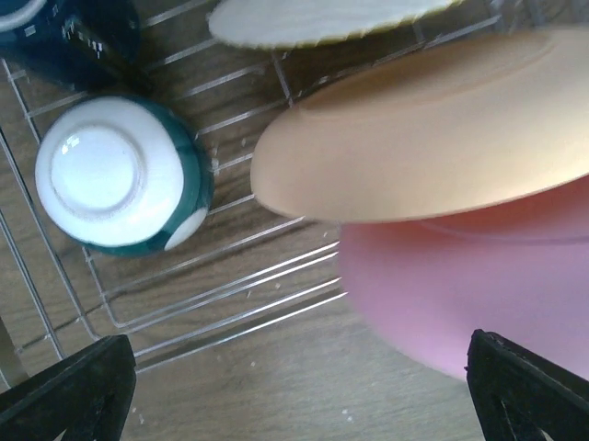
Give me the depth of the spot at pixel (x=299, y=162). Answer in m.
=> 0.184 metres
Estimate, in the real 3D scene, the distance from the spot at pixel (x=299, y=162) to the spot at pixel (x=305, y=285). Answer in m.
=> 0.152 metres
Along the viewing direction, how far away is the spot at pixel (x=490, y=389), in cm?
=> 8.3 centimetres
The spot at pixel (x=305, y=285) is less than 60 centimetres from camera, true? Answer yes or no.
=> yes
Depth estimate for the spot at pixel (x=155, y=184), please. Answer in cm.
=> 22.1 centimetres
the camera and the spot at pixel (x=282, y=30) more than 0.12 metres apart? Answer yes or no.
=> yes
